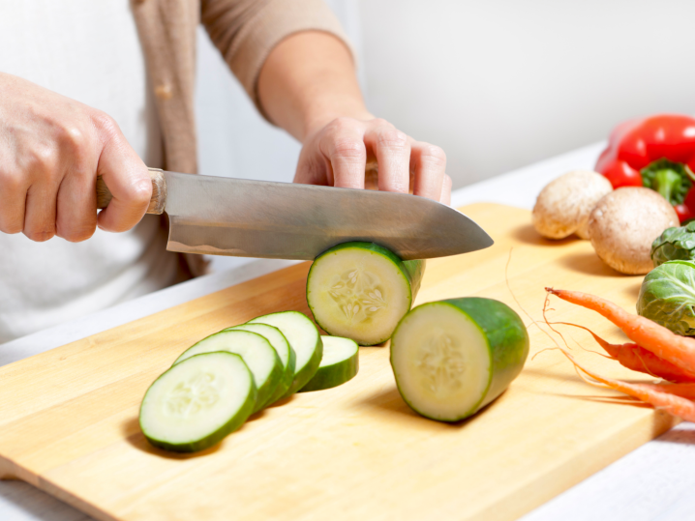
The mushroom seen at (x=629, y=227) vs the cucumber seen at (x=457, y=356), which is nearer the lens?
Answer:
the cucumber
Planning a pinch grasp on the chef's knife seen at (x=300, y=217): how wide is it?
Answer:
4.0cm
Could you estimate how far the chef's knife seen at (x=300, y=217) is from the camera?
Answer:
55.2cm
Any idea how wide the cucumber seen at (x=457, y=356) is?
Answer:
5.4cm
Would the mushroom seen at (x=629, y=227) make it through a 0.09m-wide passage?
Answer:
yes
